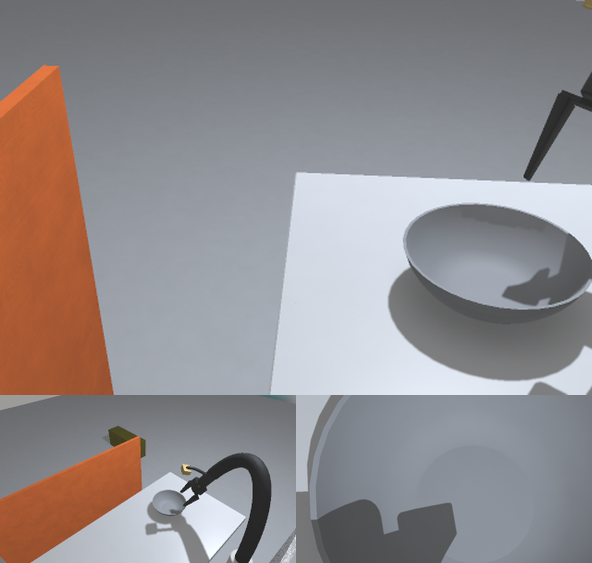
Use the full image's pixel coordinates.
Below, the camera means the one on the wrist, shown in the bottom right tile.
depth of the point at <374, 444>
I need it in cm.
26.0 centimetres
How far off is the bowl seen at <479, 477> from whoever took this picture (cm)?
27.9 centimetres
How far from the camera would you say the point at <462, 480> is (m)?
0.278 metres
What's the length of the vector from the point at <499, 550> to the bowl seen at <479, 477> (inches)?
1.8 inches
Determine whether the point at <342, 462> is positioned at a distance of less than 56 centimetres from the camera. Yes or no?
yes
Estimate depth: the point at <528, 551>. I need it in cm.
26.9 centimetres
